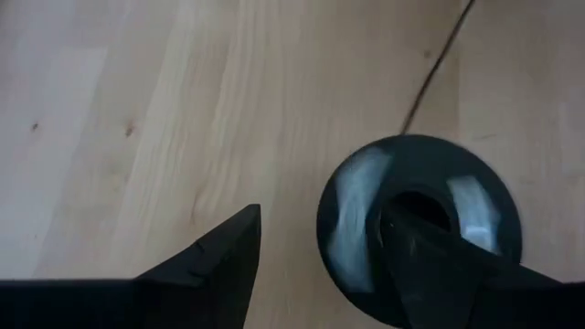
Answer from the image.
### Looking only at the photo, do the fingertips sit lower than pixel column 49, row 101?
yes

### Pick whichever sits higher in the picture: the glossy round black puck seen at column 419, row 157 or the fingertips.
the glossy round black puck seen at column 419, row 157

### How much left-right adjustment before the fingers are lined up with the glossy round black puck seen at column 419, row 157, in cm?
right by 3.6

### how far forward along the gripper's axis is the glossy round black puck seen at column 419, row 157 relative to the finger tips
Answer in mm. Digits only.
7

